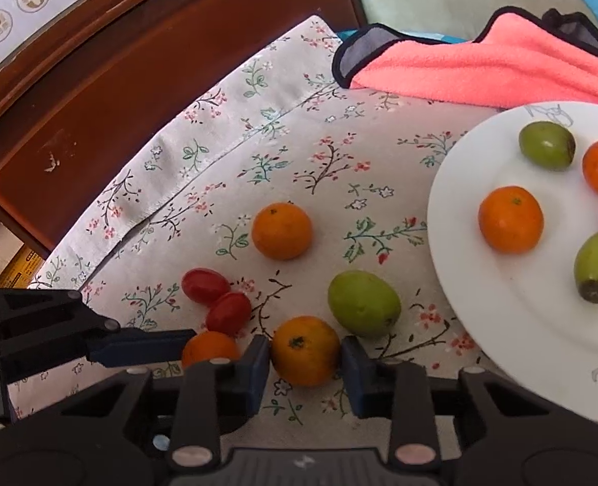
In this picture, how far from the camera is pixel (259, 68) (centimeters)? 32.9cm
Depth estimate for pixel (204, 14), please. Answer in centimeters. 29.5cm
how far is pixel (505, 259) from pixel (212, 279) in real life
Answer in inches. 6.0in
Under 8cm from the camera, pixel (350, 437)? no
